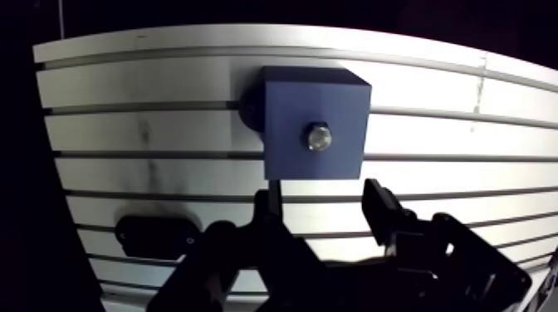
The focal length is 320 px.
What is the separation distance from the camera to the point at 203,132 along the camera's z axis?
0.973 ft

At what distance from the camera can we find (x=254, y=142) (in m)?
0.302

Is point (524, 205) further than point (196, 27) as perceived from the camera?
Yes

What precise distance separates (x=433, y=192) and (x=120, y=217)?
36.3 centimetres

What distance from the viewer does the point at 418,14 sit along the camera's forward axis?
0.819ft

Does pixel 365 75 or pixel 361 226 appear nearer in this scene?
pixel 365 75

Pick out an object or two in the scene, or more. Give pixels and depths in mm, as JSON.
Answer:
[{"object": "holder", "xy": [154, 233], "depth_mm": 332}, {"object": "metal bolt", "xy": [318, 137], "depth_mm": 218}]

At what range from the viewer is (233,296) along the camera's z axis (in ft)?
1.307

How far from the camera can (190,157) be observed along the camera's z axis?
31.2 centimetres

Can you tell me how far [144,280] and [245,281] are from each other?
137 millimetres

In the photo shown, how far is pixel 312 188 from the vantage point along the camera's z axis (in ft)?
1.066

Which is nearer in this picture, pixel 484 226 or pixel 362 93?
pixel 362 93

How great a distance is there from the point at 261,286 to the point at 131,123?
0.255m

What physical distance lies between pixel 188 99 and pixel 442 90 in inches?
9.80

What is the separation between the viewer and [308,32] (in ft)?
0.847

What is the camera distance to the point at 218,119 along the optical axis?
0.957 ft

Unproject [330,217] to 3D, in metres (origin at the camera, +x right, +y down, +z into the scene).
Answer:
(0.070, 0.064, 0.343)

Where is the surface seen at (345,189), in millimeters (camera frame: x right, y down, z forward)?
(82, 32, 326)
